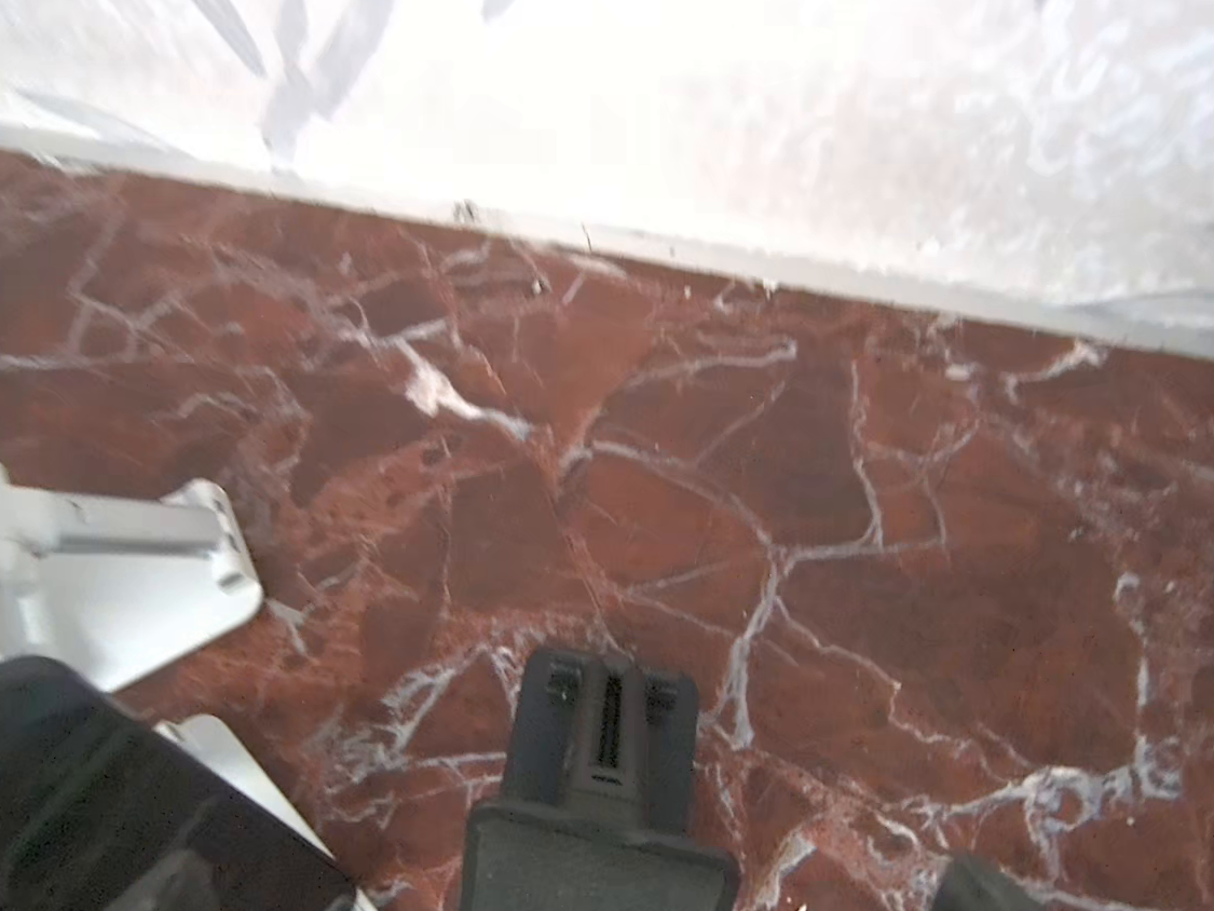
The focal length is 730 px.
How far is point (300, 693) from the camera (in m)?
0.29
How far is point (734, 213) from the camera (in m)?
0.41
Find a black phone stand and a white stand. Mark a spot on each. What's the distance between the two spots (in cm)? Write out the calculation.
Black phone stand: pixel (595, 900), depth ≈ 18.7 cm
White stand: pixel (106, 585), depth ≈ 29.7 cm
Difference across the image ≈ 20.4 cm
Depth difference = 29.7 - 18.7 = 11.0 cm
Total distance = sqrt(difference across the image^2 + depth difference^2) = sqrt(20.4^2 + 11.0^2) = 23.2 cm
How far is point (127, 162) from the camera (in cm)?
42.7
